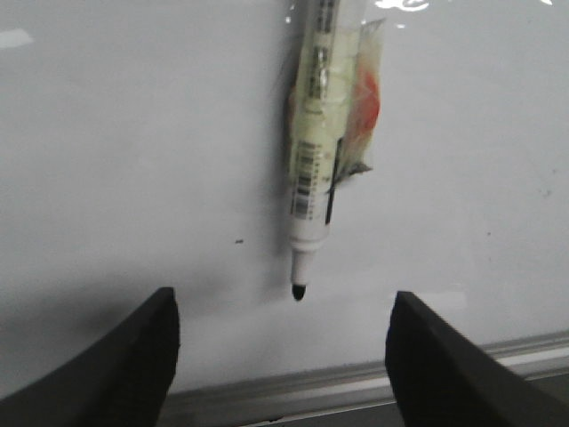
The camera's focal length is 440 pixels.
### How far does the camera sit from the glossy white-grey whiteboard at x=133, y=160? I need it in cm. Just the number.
14.7

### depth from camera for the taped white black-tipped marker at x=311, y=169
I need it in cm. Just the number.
12.9

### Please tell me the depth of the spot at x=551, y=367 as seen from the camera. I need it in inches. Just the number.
7.9

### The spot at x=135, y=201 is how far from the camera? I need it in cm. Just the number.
15.3

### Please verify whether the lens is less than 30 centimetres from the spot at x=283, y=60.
Yes

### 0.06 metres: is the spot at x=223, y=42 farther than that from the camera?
Yes

